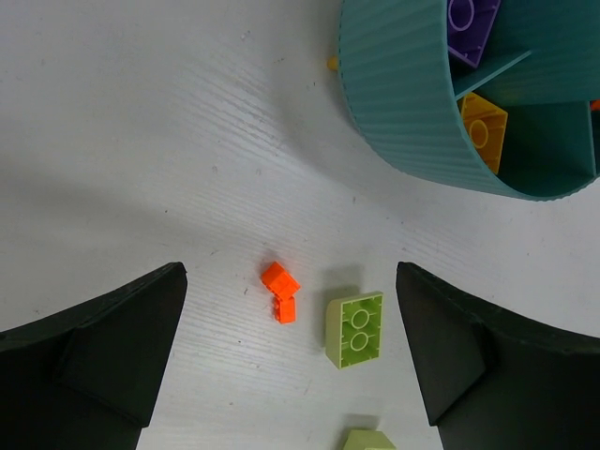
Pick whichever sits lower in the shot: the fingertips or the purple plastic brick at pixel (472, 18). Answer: The fingertips
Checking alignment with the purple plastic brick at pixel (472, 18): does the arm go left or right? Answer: Right
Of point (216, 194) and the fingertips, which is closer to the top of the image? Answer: Point (216, 194)
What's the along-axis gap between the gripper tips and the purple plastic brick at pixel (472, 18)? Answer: 3 inches
